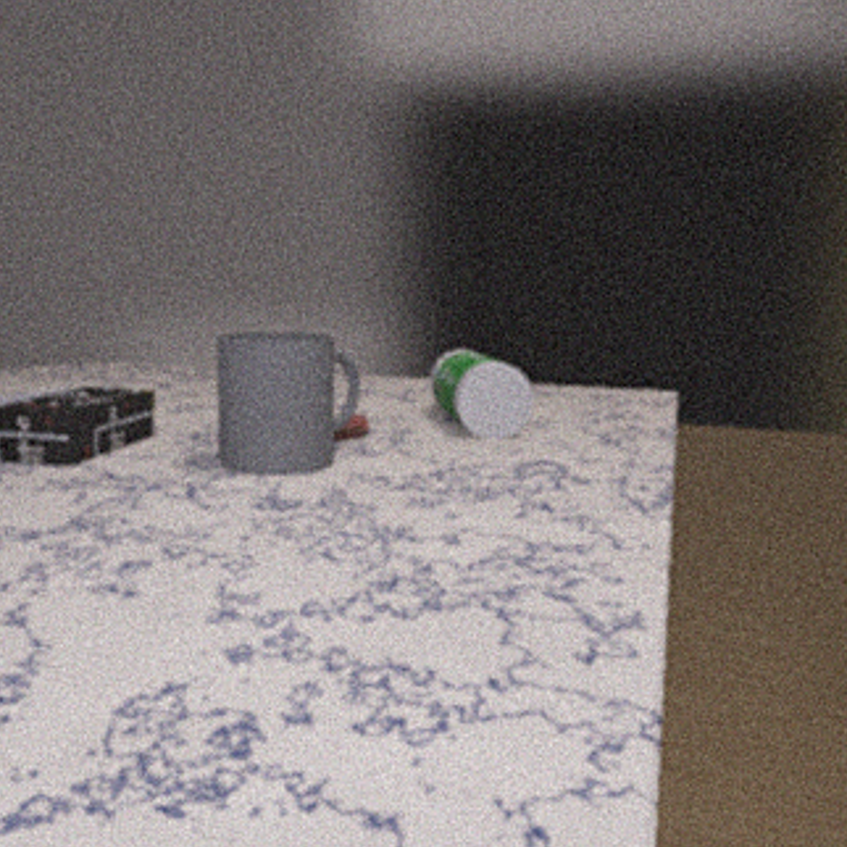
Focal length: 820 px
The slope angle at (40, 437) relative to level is 90°.
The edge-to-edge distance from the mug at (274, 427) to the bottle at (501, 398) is 9 centimeters.
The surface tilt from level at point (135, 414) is 90°.
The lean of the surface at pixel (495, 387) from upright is 0°.
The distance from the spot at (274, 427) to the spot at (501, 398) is 22 centimeters.
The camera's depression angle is 10°.
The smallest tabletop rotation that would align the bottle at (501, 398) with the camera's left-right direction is 80°.
